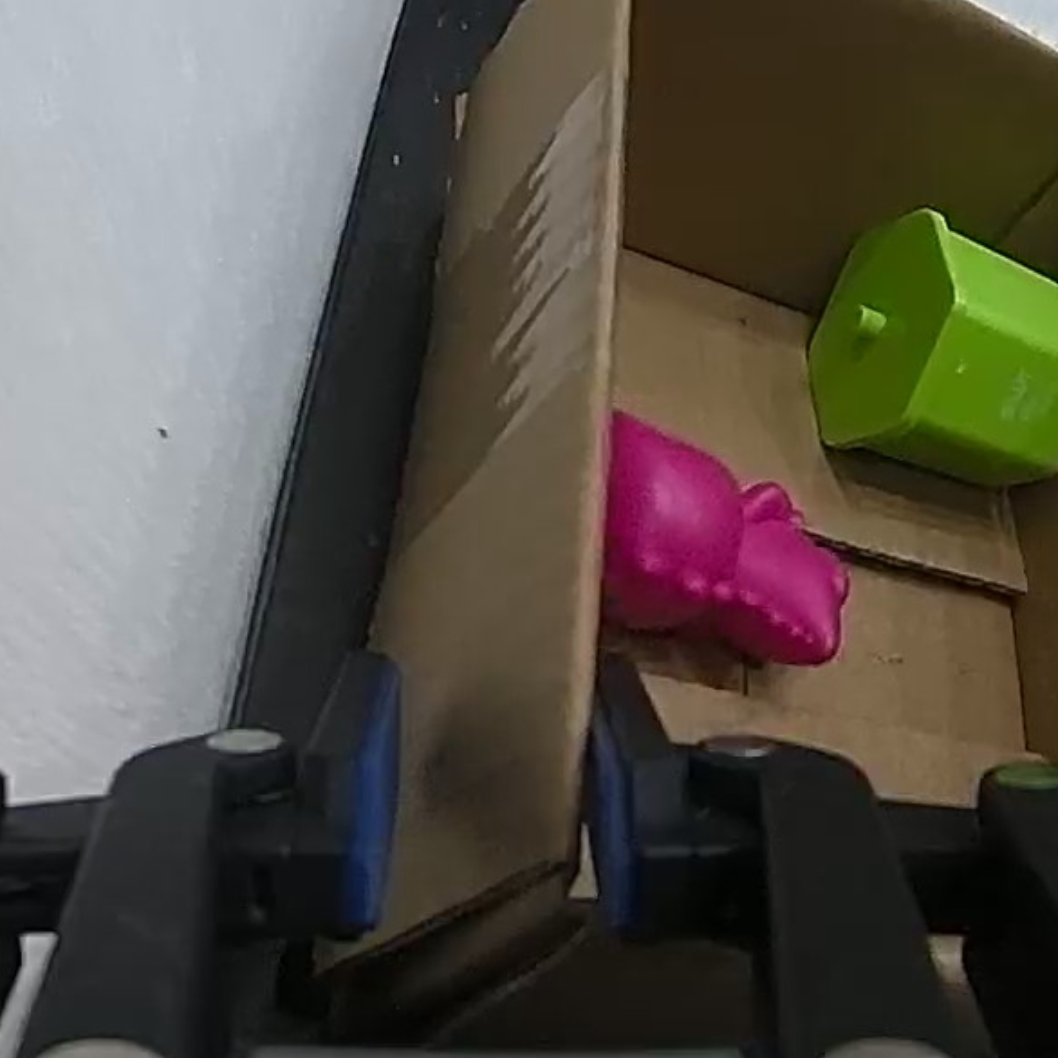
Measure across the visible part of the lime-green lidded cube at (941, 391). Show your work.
True size ≈ 5.1 cm
Edge pixels: (906, 466), (1005, 257)
Size in the image = sqrt((1005 - 906)^2 + (466 - 257)^2) = 231 px
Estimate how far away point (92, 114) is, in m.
0.299
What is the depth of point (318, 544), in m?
0.241
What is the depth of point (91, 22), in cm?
31.7
